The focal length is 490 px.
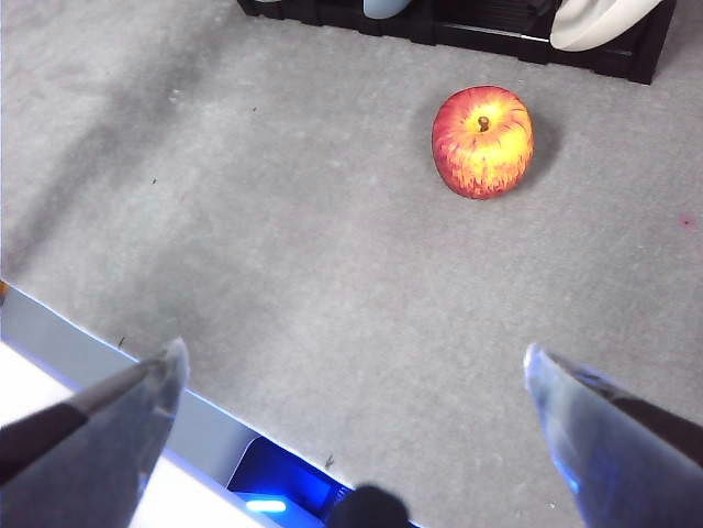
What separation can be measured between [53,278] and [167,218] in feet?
0.434

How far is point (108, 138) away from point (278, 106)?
0.659ft

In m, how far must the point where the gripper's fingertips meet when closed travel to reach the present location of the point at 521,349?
0.233

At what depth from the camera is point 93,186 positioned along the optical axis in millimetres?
515

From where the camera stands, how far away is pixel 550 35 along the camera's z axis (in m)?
0.378

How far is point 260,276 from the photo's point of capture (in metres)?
0.418

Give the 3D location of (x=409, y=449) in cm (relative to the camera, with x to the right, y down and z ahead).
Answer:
(3.3, 12.7, 33.6)

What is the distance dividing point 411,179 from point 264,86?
19.3 cm

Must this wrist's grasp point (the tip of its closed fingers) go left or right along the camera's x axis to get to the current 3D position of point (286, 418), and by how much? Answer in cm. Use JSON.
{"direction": "left", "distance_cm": 5.5}

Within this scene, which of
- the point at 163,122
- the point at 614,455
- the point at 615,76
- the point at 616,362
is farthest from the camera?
the point at 163,122

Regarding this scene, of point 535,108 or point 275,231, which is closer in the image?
point 535,108

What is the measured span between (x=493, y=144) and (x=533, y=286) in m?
0.103

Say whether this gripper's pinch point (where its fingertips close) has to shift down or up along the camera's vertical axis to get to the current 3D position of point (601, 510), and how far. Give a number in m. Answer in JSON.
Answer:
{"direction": "down", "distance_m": 0.025}

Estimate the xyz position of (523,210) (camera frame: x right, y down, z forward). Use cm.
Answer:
(12.1, -3.8, 36.9)

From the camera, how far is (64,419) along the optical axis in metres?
0.088

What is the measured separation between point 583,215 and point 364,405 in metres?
0.207

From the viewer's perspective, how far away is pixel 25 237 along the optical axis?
519 mm

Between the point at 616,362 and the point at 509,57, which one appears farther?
the point at 509,57

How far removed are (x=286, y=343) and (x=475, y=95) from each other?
0.756 ft

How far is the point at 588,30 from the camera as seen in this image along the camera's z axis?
0.311 metres

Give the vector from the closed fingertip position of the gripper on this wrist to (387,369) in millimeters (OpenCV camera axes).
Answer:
(20, 52, 226)

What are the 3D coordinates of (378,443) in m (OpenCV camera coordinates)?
(0.012, 0.126, 0.343)

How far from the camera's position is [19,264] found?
1.669ft

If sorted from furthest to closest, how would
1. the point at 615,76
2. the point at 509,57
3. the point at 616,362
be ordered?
the point at 509,57 > the point at 615,76 > the point at 616,362

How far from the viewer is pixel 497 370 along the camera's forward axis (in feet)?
1.105

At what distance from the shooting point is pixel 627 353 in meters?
0.317
